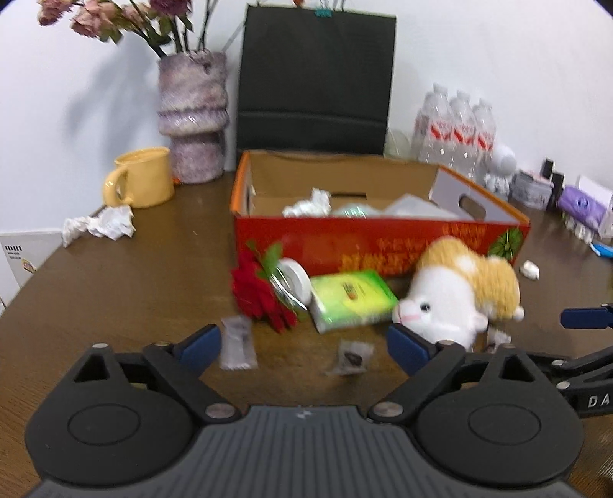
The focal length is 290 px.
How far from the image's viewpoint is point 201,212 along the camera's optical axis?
380 millimetres

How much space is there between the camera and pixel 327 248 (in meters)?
0.230

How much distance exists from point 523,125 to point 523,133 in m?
0.024

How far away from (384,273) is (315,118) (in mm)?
305

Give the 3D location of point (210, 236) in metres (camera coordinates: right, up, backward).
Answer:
(-0.112, 0.023, -0.324)

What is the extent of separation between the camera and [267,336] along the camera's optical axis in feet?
0.665

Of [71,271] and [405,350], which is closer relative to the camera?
[405,350]

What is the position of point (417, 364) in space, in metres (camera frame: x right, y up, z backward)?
(0.045, -0.044, -0.104)

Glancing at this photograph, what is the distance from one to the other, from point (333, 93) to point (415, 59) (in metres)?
0.242

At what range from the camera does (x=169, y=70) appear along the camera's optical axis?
35.5cm

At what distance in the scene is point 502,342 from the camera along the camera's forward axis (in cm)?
19.3

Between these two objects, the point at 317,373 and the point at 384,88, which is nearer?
the point at 317,373

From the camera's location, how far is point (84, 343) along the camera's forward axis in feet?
0.566

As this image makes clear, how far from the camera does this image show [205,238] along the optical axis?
0.321 m

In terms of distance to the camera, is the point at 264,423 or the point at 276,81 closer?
the point at 264,423

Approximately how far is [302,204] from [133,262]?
193mm

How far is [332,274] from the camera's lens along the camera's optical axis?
0.811 feet

